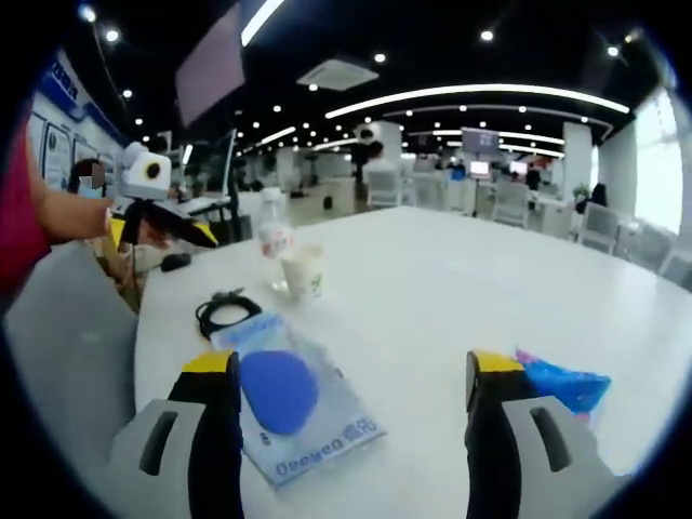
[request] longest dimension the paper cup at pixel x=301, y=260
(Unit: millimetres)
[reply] Around 92 mm.
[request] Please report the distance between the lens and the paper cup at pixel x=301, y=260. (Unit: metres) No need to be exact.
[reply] Around 0.33 m.
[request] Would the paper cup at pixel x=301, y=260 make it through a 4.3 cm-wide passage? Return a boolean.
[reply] False
